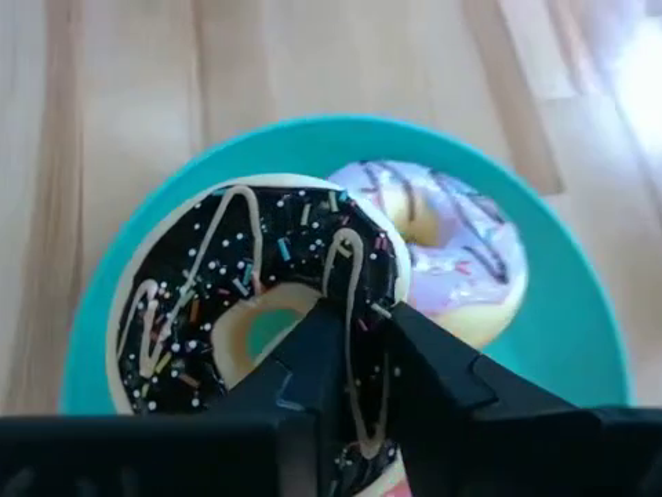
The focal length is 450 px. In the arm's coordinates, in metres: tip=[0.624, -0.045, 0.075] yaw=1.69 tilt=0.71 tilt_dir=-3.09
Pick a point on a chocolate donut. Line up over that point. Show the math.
Chocolate donut: pixel (253, 325)
Where the gripper would land: (369, 325)
Gap right in the image ≈ -0.028 m
Gap up in the image ≈ 0.000 m
Image right, in the arm's axes = (cos(yaw), sin(yaw)) = (cos(1.69), sin(1.69)) = (-0.119, 0.993)
Image up, in the arm's axes = (-sin(yaw), cos(yaw)) = (-0.993, -0.119)
Move = gap right * image right + gap up * image up = -0.028 * (-0.119, 0.993) + 0.000 * (-0.993, -0.119) = (0.003, -0.028) m
Goal = tip + move = (0.624, -0.045) + (0.003, -0.028) = (0.627, -0.073) m
Distance to move = sqrt(0.003^2 + (-0.028)^2) = 0.028 m
Lined up before the move (within 0.02 m)? 0.028 >= 0.02, so no
